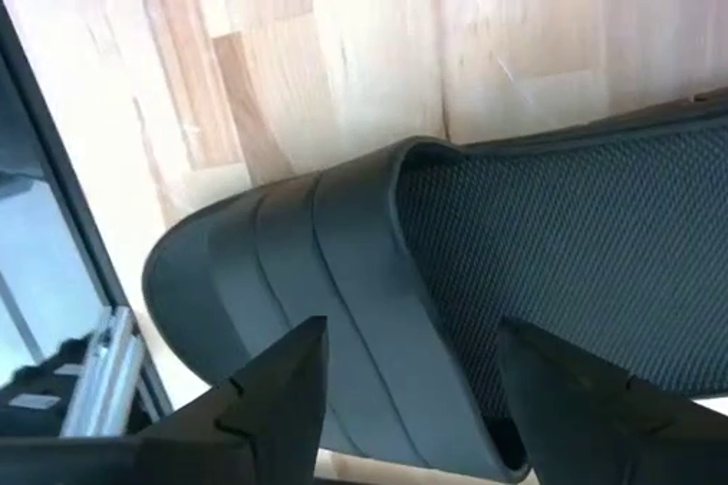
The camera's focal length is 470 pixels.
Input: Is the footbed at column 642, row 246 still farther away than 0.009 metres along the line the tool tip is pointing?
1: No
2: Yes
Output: 2
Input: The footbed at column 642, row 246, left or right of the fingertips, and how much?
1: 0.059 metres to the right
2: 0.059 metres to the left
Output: 1
